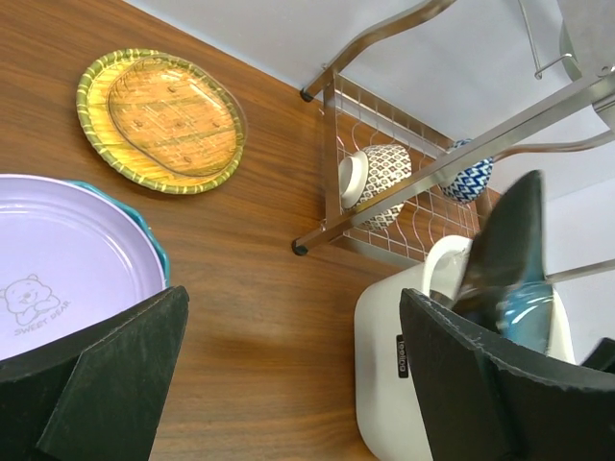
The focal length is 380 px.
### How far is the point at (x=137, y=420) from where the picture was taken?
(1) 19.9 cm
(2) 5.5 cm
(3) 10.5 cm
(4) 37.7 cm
3

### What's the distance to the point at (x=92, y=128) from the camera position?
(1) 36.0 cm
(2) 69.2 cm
1

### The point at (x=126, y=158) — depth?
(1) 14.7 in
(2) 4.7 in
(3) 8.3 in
1

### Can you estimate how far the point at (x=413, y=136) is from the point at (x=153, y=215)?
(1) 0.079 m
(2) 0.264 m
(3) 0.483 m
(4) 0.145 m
3

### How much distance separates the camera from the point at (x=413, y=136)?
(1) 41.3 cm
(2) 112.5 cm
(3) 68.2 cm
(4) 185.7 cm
3

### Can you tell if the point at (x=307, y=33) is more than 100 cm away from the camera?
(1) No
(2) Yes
1

